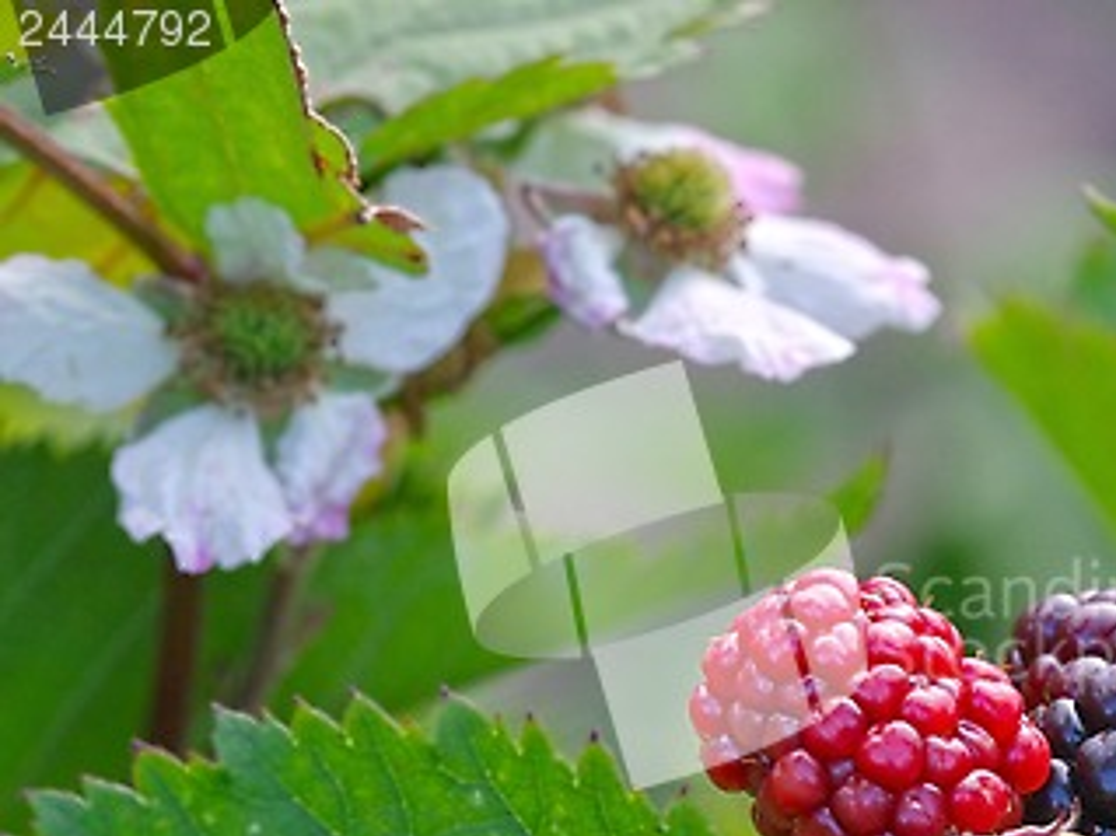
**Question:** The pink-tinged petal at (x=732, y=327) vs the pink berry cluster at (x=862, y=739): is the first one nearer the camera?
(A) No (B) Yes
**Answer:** (A) No

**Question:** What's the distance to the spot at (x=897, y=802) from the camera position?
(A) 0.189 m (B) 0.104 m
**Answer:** (A) 0.189 m

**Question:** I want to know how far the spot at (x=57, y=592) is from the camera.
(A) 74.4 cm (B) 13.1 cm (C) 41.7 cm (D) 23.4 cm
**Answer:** (D) 23.4 cm

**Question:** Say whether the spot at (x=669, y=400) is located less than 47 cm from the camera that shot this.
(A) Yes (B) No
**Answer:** (A) Yes

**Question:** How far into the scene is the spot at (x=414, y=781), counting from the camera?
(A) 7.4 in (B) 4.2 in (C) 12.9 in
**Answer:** (A) 7.4 in

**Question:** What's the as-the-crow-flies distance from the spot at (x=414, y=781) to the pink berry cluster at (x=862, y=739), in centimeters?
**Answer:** 2.1 cm.

